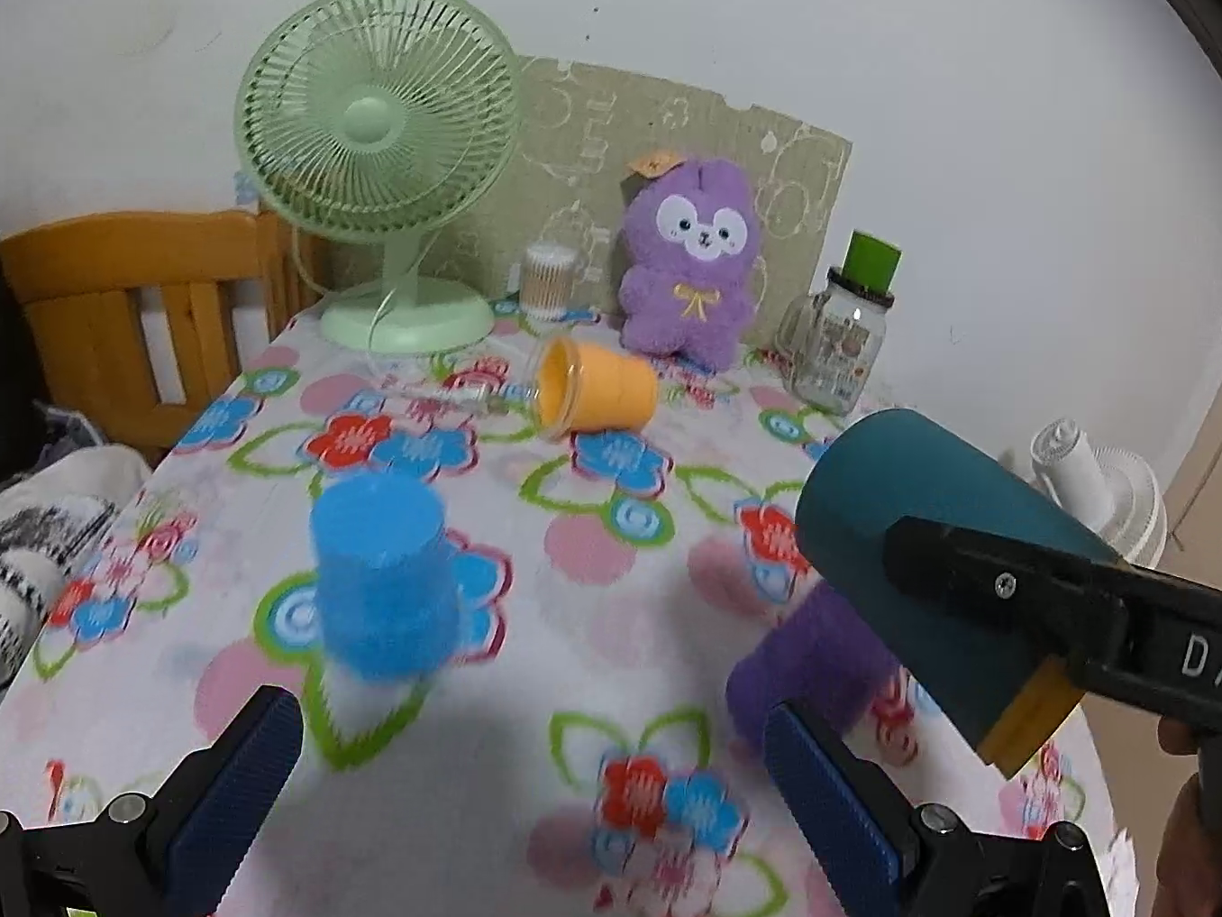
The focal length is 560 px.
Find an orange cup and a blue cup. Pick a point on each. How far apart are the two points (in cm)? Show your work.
Orange cup: pixel (587, 385), depth ≈ 36.0 cm
Blue cup: pixel (387, 593), depth ≈ 20.4 cm
Offset across the image ≈ 15.2 cm
Depth offset = 36.0 − 20.4 = 15.6 cm
Total distance = √(offset across the image² + depth offset²) = √(15.2² + 15.6²) = 21.8 cm
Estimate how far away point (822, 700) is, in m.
0.198
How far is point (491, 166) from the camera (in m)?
0.357
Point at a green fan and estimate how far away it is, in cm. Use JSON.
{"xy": [377, 116], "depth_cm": 29.1}
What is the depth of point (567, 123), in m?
0.460
